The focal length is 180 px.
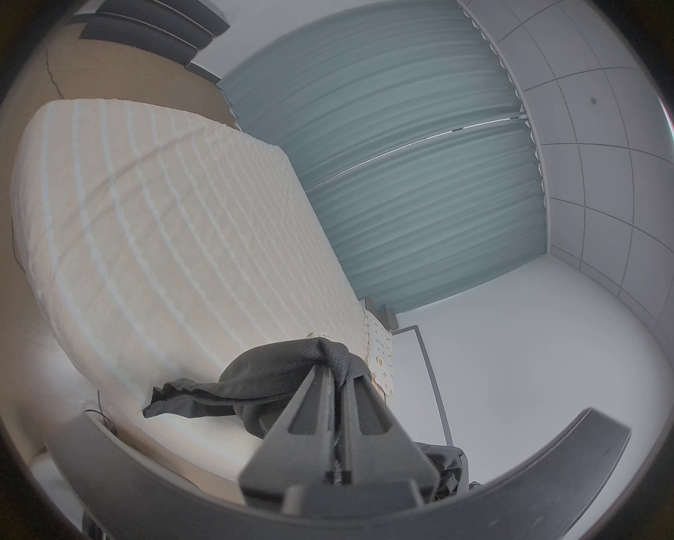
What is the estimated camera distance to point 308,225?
1157 millimetres

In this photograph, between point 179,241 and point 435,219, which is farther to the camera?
point 435,219

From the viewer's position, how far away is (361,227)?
5.719 ft

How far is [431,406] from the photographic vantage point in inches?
40.85

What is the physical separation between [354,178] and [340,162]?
19.5 cm

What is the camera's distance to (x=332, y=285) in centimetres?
117.2

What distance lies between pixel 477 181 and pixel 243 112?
242.0 cm

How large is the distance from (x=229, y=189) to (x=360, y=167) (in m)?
1.305

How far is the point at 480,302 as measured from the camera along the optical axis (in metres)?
1.627

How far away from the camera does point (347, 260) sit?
6.276 feet

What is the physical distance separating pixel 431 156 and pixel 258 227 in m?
1.613

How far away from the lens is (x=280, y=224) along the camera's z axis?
0.807 meters

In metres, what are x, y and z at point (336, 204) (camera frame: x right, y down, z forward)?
(-0.001, -0.619, 1.676)

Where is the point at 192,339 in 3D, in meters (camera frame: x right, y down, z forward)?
(-0.280, 0.135, 0.285)

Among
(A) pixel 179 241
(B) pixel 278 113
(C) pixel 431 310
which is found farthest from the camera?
(C) pixel 431 310

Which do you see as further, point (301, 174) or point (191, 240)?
point (301, 174)

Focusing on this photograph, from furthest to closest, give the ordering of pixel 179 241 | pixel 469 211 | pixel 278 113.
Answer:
1. pixel 469 211
2. pixel 278 113
3. pixel 179 241

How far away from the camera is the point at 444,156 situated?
53.05 inches

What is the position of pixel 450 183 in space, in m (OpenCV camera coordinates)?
(1.080, -0.809, 1.444)

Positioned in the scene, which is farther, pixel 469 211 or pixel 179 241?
pixel 469 211

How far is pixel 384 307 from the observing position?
83.77 inches

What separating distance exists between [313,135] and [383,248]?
4.177 feet

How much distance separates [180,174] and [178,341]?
1.347 feet
